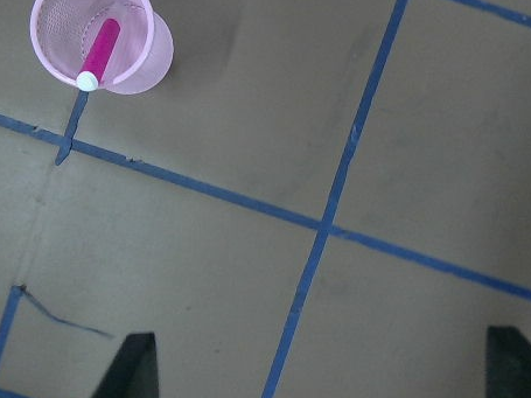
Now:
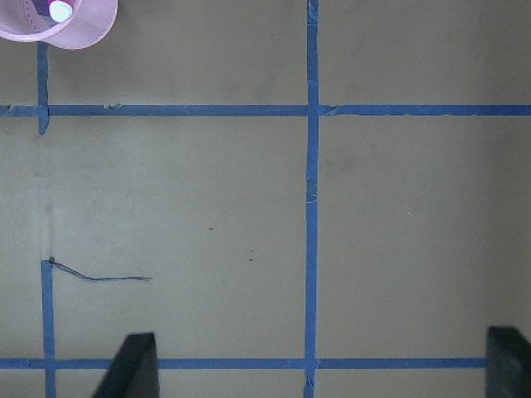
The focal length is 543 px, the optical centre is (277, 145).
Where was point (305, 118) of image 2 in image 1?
[314, 232]
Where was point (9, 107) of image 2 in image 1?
[35, 129]
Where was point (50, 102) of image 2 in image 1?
[76, 136]
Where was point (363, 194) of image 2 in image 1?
[346, 323]
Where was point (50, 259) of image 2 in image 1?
[22, 286]
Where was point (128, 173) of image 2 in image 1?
[127, 229]
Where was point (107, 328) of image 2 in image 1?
[54, 372]
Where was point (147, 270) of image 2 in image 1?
[112, 328]
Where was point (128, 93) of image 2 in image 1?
[154, 153]
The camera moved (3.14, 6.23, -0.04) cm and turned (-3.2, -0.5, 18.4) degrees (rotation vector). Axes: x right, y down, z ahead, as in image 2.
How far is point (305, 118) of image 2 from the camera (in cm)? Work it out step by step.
Same point in image 1: (314, 232)
Lens distortion: small
Corrected for the turn = (314, 232) rotated by (3.2, 0.5, -18.4) degrees = (339, 185)
Parallax in y = 185 - 118 = 67 px
Pixels from centre = 185 - 145 = 40 px
Depth = (focal length * move down - pixels from centre * move ahead) / parallax = (543 * 6.23 - 40 * (-0.04)) / 67 = (3382.89 - (-1.6)) / 67 = 3384.49 / 67 = 50.5 cm
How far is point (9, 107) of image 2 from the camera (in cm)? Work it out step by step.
Same point in image 1: (35, 129)
Lens distortion: small
Corrected for the turn = (35, 129) rotated by (3.2, 0.5, -18.4) degrees = (43, 175)
Parallax in y = 175 - 107 = 68 px
Pixels from centre = 175 - 145 = 30 px
Depth = (focal length * move down - pixels from centre * move ahead) / parallax = (543 * 6.23 - 30 * (-0.04)) / 68 = (3382.89 - (-1.2)) / 68 = 3384.09 / 68 = 49.8 cm
